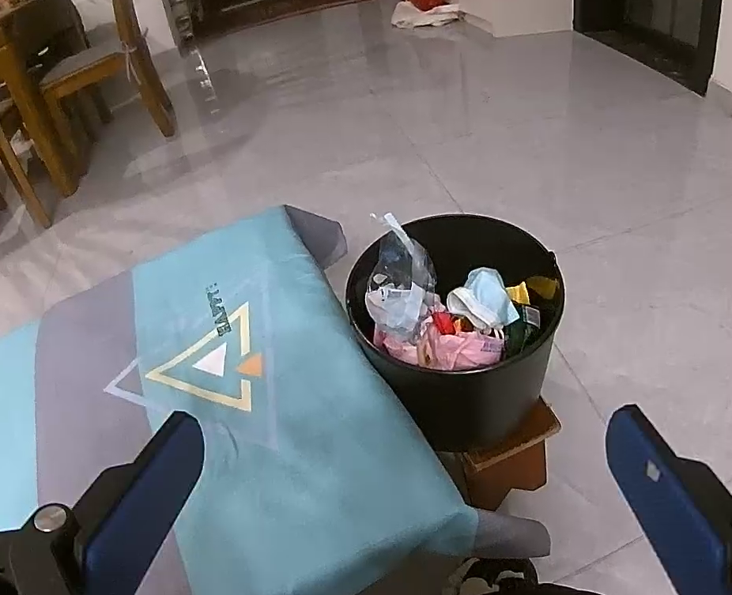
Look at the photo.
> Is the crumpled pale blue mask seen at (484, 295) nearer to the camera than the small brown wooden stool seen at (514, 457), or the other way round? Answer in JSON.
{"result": "crumpled pale blue mask"}
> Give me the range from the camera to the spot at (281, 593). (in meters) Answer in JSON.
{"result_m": 0.343}
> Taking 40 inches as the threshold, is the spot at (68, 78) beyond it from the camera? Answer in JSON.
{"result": true}
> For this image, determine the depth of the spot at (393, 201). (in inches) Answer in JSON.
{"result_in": 48.9}
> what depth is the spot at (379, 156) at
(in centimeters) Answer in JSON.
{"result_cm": 141.4}
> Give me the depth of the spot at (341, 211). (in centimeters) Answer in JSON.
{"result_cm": 124.5}
